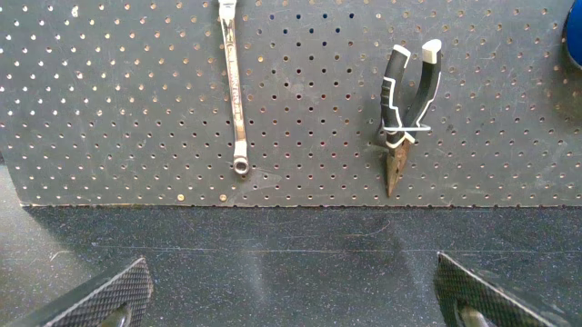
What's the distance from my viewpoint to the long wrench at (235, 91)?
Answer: Looks like 0.308 meters.
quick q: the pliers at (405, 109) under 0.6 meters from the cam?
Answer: Yes.
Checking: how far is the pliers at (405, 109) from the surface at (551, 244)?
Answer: About 0.202 meters.
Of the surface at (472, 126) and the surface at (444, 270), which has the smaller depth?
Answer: It's the surface at (444, 270).
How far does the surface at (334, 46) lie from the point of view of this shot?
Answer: 0.296 meters.
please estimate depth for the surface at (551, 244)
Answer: Maybe 0.298 meters.
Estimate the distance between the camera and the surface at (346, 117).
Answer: Roughly 0.321 meters from the viewpoint.
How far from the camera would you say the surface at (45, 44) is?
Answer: The surface at (45, 44) sits about 0.307 meters away.
